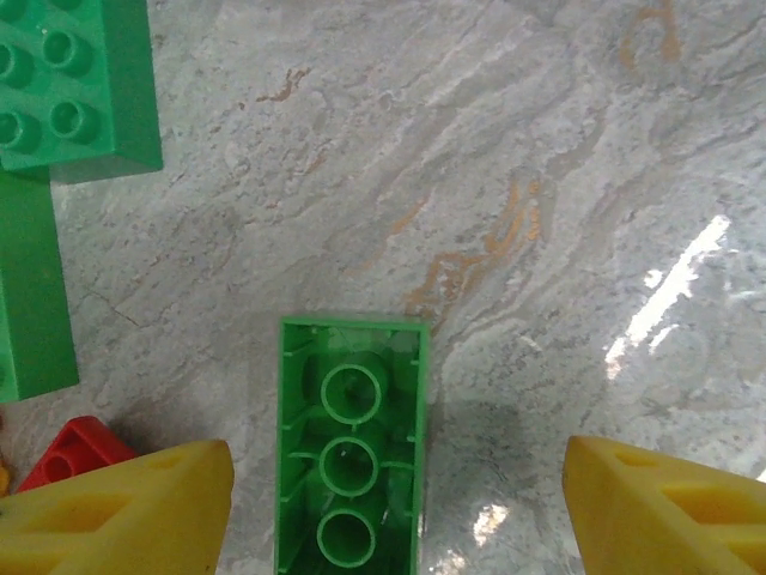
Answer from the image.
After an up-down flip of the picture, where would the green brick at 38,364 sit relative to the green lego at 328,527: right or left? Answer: left
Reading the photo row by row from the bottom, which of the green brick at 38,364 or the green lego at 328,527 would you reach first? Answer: the green lego
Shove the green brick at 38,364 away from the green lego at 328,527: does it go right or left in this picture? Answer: left
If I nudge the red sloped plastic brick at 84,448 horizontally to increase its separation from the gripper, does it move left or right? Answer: left
